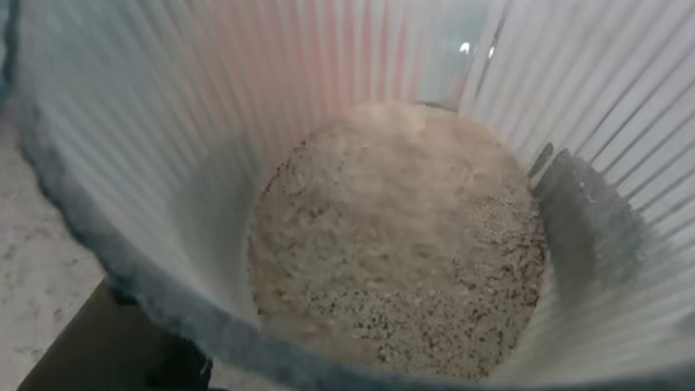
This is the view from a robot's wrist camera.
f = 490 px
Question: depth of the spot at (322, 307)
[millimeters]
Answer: Roughly 139 mm

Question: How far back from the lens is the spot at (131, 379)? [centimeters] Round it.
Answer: Roughly 7 cm

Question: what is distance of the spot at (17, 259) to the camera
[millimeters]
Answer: Roughly 199 mm

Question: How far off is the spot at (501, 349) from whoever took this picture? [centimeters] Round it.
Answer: Roughly 14 cm

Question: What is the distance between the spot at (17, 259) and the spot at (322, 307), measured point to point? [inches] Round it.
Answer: Roughly 6 in

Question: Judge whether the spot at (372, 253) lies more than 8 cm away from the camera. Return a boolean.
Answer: True

